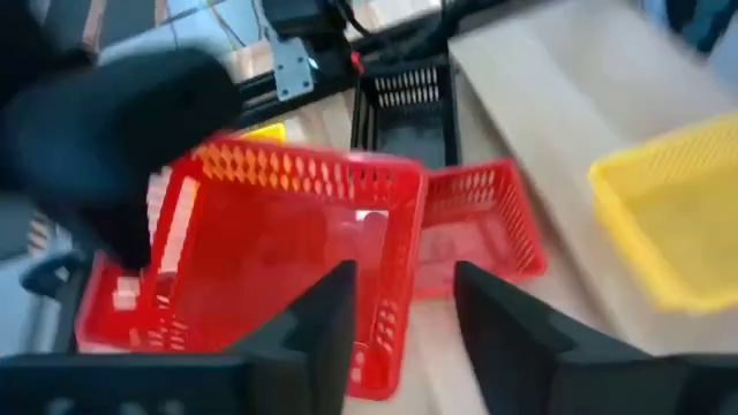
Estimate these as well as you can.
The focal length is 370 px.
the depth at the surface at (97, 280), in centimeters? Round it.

18 centimeters

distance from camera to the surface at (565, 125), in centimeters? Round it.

36 centimeters

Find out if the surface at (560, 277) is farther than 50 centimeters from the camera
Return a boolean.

False

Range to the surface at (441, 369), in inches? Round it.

13 inches

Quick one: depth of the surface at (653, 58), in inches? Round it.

15 inches

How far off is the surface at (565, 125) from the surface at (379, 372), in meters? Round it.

0.31 meters

